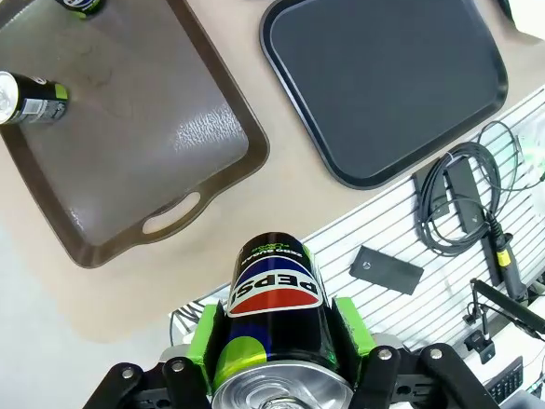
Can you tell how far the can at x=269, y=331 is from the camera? 11.7 cm.
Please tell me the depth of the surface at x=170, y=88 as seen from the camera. 36.8 cm.
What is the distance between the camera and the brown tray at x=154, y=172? 38.7 cm.
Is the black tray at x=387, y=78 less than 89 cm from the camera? Yes.
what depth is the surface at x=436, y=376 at 9.1 cm.
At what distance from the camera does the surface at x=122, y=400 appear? 8.9 cm.
